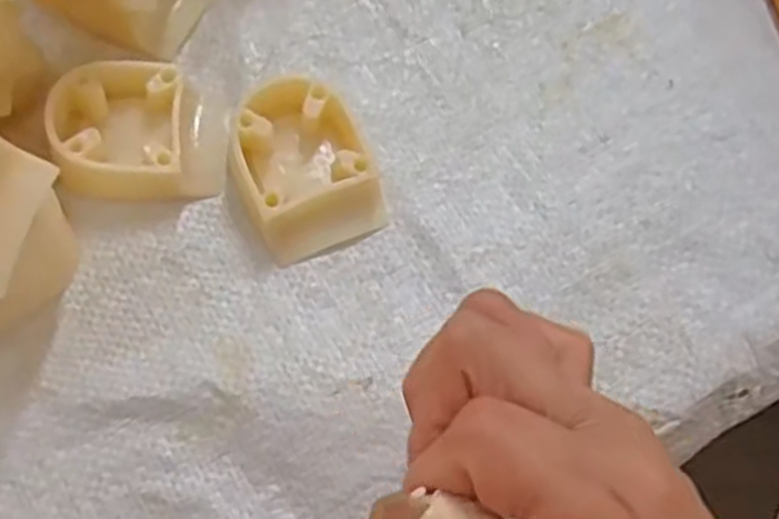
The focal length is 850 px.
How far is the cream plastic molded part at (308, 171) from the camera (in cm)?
30.3
